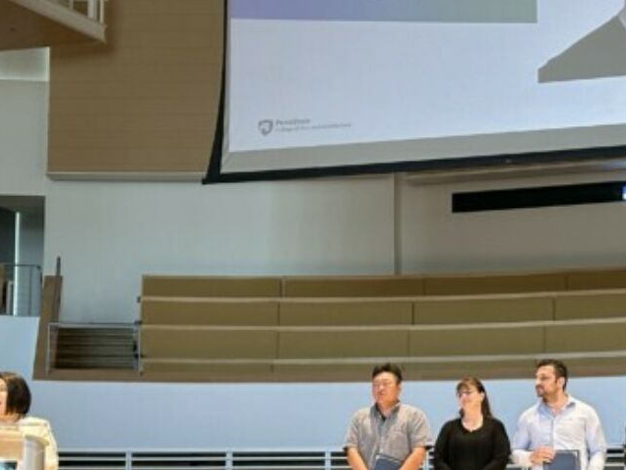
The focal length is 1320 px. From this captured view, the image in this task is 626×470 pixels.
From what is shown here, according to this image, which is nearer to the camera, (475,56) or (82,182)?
(475,56)

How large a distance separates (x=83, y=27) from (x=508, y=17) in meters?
4.95

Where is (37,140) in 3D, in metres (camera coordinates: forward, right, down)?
(13.76, -2.82, -0.96)

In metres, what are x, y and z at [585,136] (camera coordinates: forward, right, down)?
(9.47, 1.96, -0.71)

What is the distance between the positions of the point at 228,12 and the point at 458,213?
3701 mm

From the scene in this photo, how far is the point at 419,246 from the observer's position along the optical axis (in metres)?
13.2

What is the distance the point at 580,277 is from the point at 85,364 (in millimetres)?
4736

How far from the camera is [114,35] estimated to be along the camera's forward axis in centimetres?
1353

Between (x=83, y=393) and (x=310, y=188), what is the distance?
3523 millimetres

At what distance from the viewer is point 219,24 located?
13.5 meters

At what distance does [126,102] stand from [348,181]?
2361 mm

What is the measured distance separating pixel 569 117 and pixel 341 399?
2.90 metres

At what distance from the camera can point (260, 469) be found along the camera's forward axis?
35.5 ft

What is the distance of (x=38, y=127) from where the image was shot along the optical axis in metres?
13.8

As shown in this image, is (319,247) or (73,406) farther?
(319,247)

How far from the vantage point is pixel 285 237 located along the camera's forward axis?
13.2 meters

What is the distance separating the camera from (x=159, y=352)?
11480 mm

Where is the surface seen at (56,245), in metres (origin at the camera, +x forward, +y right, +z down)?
(13.36, -2.56, 0.11)

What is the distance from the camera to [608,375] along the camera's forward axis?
10.0 m

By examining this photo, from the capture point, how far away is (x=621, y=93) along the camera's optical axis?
945cm

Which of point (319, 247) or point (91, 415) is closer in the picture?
point (91, 415)
